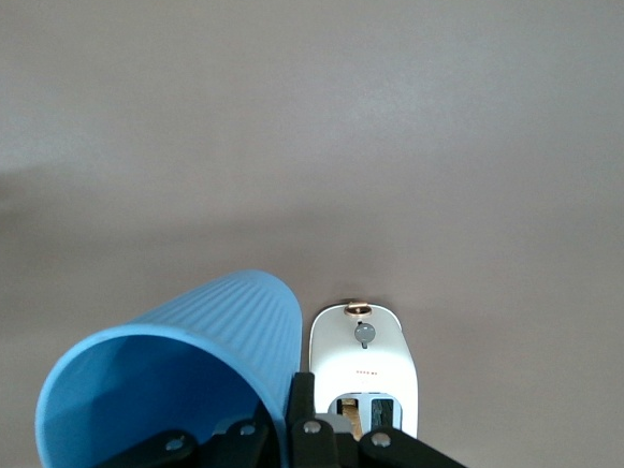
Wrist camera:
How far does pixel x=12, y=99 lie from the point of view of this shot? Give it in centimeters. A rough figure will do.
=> 60 cm
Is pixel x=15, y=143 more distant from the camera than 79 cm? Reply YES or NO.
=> NO
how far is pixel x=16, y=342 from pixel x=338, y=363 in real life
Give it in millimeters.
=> 550 mm
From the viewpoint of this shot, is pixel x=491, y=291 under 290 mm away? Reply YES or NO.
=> NO
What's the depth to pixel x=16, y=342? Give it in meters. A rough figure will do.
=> 0.68 m
